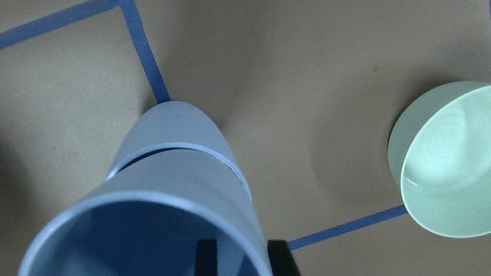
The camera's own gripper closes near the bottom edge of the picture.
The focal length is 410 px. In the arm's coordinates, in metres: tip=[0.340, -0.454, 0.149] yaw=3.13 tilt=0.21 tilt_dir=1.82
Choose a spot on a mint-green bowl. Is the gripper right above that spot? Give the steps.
Mint-green bowl: at (439, 147)
Spot straight below the gripper: (216, 133)
Offset right in the picture ≈ 0.175 m
Offset up in the picture ≈ -0.020 m
Picture right, in the arm's axes = (cos(yaw), sin(yaw)) = (cos(3.13), sin(3.13)) = (-1.000, 0.012)
Picture up, in the arm's axes = (-sin(yaw), cos(yaw)) = (-0.012, -1.000)
Move = offset right × picture right + offset up × picture up = 0.175 × (-1.000, 0.012) + (-0.020) × (-0.012, -1.000) = (-0.175, 0.022) m
Goal = tip + move = (0.340, -0.454) + (-0.175, 0.022) = (0.165, -0.432) m
Distance to move = √((-0.175)² + 0.022²) = 0.176 m
Lined up (within 0.02 m)? 0.176 ≥ 0.02, so no
